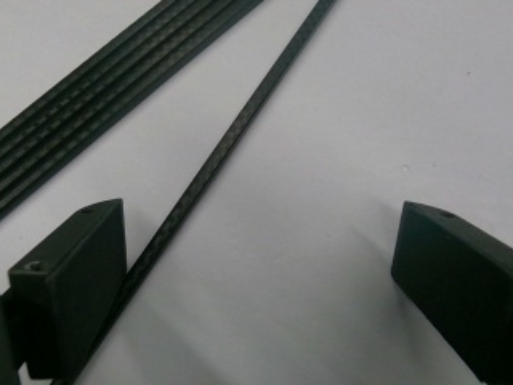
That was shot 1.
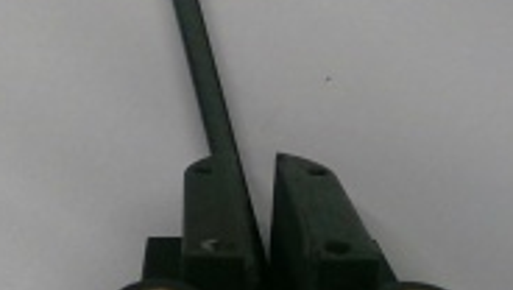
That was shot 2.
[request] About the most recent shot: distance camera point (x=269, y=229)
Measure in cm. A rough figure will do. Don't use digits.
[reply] Ten centimetres
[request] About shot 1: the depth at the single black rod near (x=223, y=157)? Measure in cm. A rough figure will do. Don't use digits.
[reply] Twelve centimetres
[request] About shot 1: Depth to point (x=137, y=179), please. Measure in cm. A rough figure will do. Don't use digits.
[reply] Eleven centimetres
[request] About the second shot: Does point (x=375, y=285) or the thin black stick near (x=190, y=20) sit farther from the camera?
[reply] The thin black stick near (x=190, y=20)
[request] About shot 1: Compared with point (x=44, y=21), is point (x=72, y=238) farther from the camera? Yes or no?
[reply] No
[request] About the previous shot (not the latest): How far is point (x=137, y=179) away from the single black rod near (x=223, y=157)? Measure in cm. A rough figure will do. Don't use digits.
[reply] Three centimetres
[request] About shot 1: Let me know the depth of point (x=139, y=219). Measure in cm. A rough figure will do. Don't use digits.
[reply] Eleven centimetres
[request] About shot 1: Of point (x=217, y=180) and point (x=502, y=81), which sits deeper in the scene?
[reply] Point (x=502, y=81)
